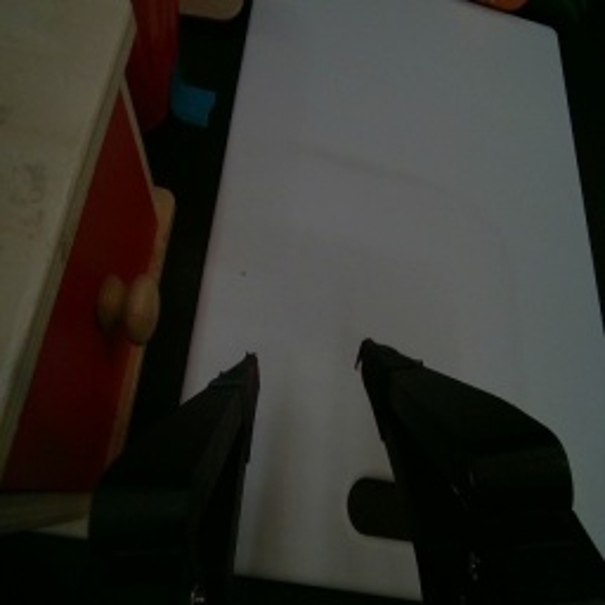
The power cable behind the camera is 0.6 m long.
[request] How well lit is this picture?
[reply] It is dimly lit, with much of the scene in shadow.
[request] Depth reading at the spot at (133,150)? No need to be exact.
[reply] 16 centimetres.
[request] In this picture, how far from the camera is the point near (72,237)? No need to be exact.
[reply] 11 centimetres.
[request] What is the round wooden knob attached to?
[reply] The red panel on the left
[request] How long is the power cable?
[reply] The power cable is 0.6 m long.
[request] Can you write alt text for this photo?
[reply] A dark two-fingered gripper reaches over a white board, with a red-fronted wooden piece beside it.
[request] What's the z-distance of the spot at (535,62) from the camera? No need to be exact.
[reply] 29 centimetres.
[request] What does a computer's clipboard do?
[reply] It temporarily holds copied or cut data so that it can be pasted elsewhere.
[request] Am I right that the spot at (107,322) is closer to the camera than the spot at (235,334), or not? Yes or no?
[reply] Yes.
